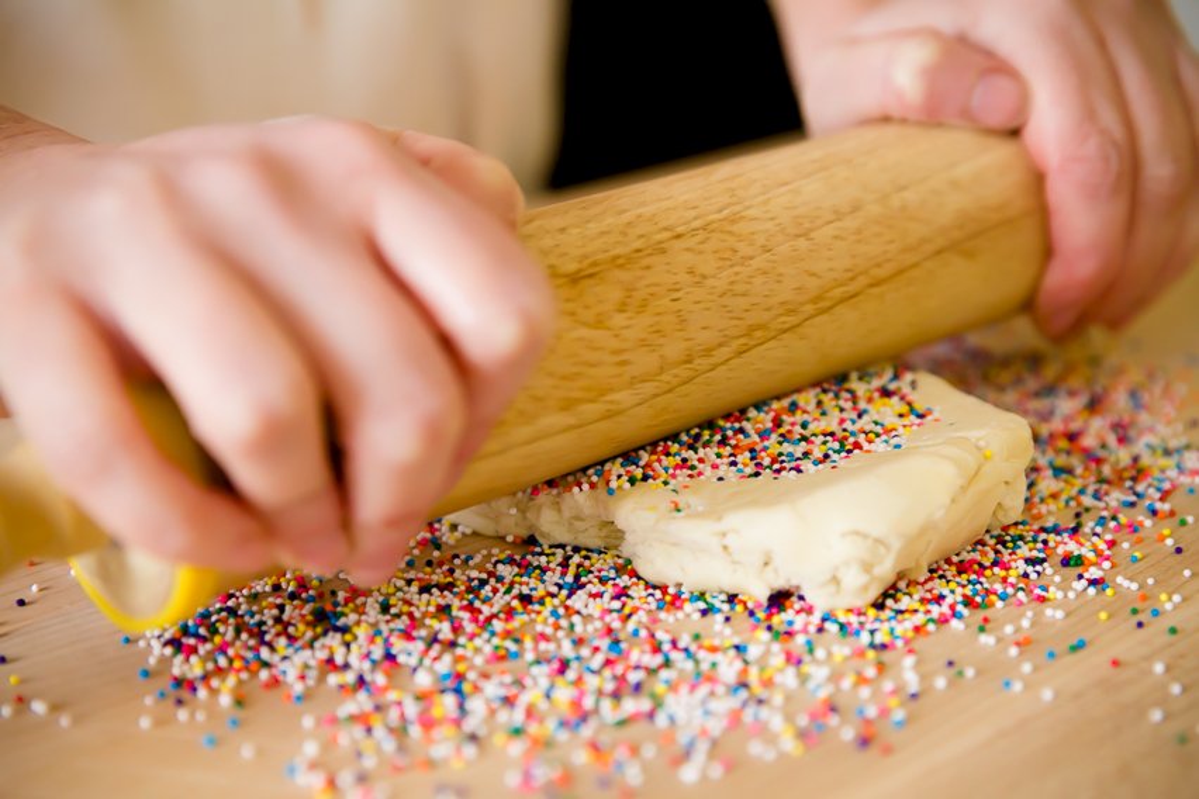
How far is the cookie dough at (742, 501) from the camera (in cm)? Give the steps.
Endpoints: (453, 519), (1030, 428)
Physical size ≈ 11.6 cm
Size in the image = √((1030 − 453)² + (519 − 428)²) = 584 px
Focal length ≈ 1900 px
Depth = focal length × physical size ÷ size in the image = 1900 × 11.6 ÷ 584 = 37.7 cm
